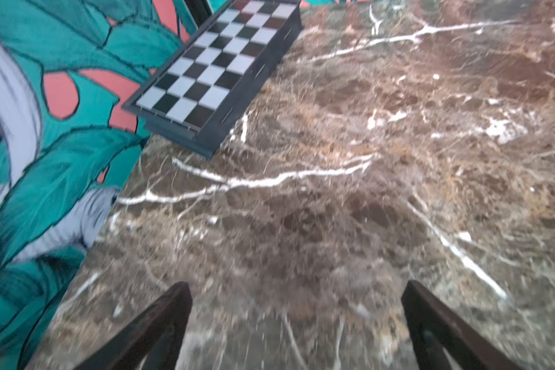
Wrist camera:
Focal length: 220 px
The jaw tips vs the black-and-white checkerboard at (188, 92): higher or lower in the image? In the image, the jaw tips appear lower than the black-and-white checkerboard at (188, 92).
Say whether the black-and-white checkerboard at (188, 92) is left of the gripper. yep
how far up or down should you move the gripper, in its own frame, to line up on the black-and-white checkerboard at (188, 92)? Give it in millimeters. You'd move 46 mm up.
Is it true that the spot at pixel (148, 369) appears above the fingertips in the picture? Nope.
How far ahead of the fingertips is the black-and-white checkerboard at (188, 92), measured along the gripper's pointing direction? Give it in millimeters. 204 mm along the approach axis.
